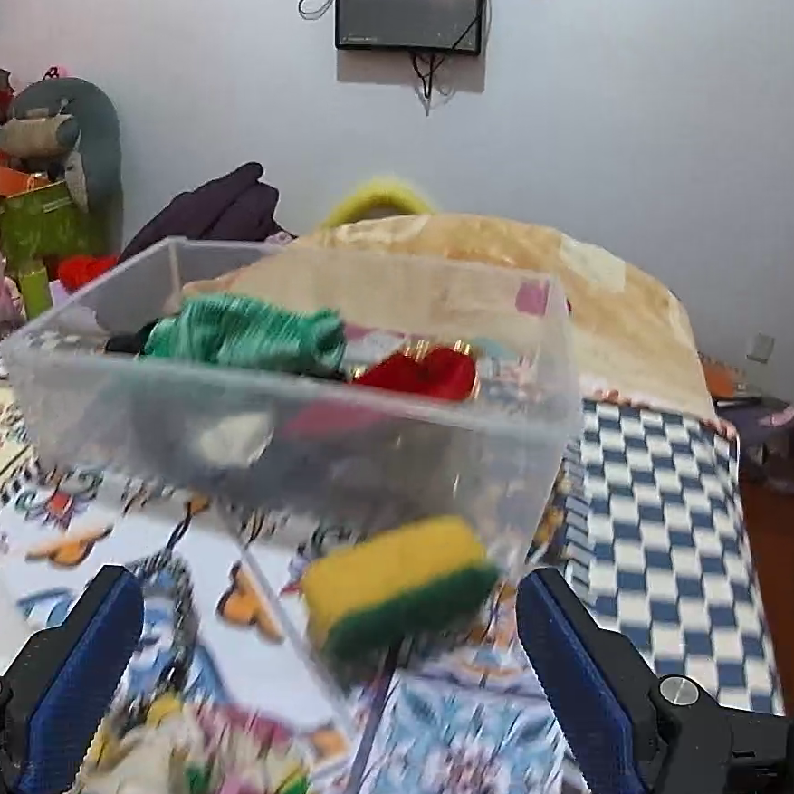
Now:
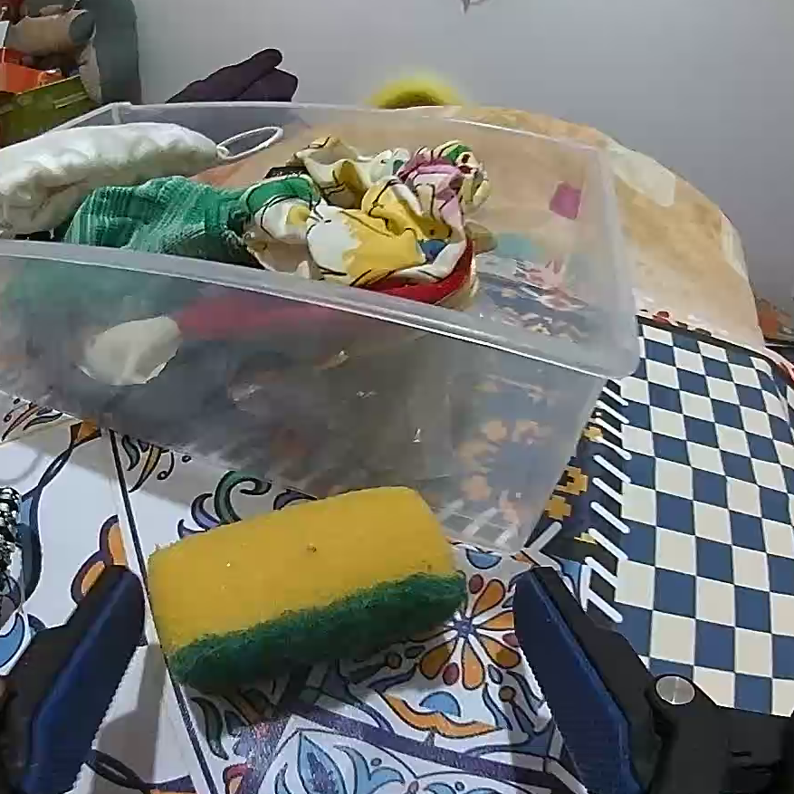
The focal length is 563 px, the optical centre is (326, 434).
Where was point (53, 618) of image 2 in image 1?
[214, 635]
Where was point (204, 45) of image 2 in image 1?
[181, 151]
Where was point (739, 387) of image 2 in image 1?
[672, 442]
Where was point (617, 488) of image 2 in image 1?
[583, 518]
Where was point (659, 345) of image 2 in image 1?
[609, 418]
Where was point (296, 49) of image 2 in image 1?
[271, 156]
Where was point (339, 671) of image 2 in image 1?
[420, 641]
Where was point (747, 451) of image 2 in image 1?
[679, 486]
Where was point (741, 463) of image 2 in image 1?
[675, 495]
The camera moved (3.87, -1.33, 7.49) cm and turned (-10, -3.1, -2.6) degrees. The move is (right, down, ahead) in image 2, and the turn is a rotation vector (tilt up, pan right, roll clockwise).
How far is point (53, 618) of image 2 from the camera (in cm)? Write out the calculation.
In image 1: (214, 635)
Lens distortion: too large to triangulate
Estimated depth ~ 13.6 cm
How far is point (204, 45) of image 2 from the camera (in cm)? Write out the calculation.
In image 1: (181, 151)
Lens distortion: too large to triangulate
Estimated depth ~ 136.2 cm
